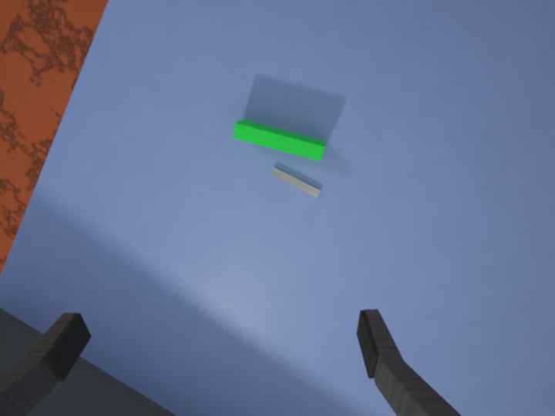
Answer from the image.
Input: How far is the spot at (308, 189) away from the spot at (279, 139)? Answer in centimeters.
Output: 7.4 cm
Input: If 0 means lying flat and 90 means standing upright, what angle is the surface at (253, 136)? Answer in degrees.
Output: 0 deg
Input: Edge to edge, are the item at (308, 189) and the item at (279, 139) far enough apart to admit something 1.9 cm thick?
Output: Yes
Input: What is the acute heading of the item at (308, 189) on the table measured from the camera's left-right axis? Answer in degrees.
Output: 25 deg
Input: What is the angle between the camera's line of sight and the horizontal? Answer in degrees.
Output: 66 deg
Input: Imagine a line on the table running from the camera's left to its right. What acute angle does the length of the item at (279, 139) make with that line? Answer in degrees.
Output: 13 deg
